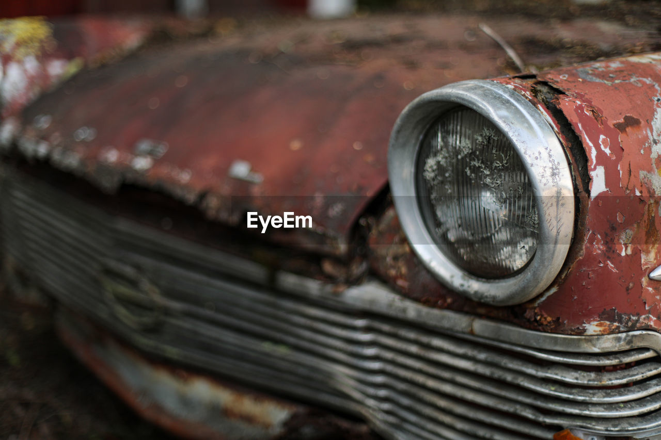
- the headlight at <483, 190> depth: 82.9 cm.
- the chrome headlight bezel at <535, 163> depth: 75.8 cm.
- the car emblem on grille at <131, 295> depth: 118.3 cm.
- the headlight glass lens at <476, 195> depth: 83.7 cm.
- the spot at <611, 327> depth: 80.8 cm.
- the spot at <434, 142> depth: 86.4 cm.
